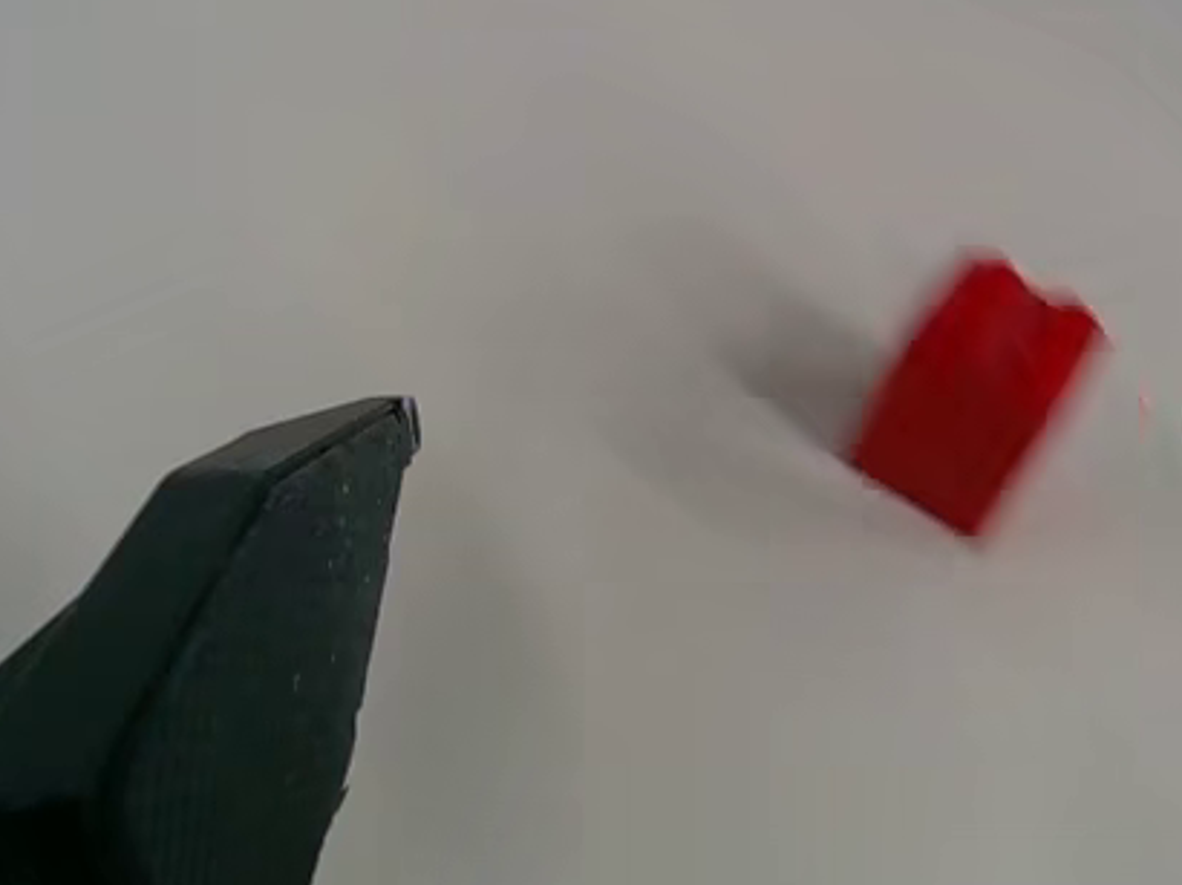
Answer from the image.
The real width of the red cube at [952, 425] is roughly 2.7 cm.
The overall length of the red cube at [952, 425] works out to 4.3 cm.
